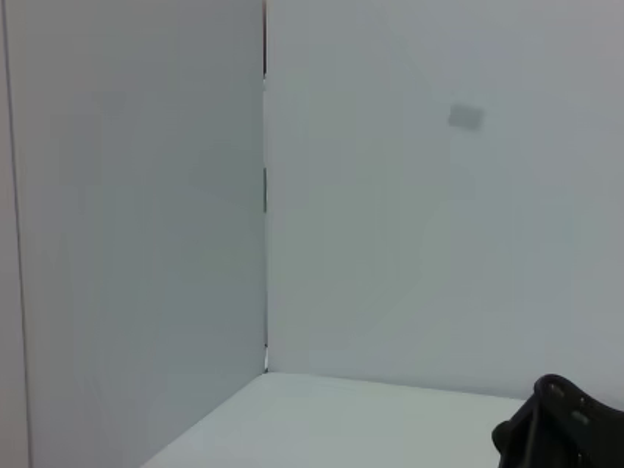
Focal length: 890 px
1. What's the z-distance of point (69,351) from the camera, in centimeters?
57.9 centimeters
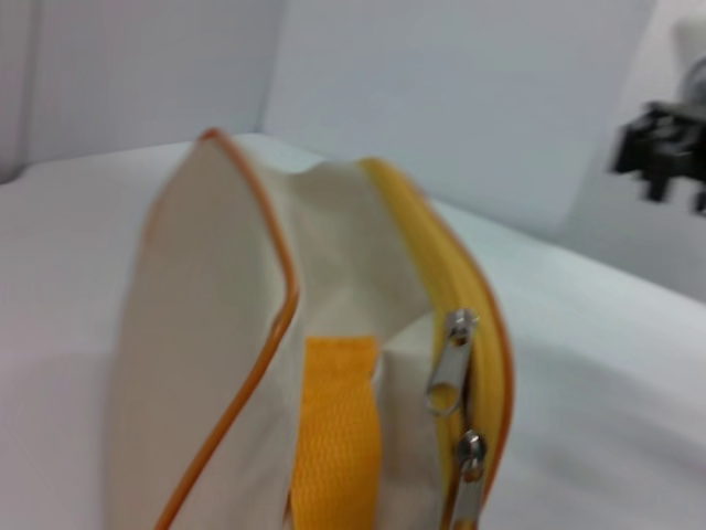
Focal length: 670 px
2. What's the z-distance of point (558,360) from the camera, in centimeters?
47.6 centimeters
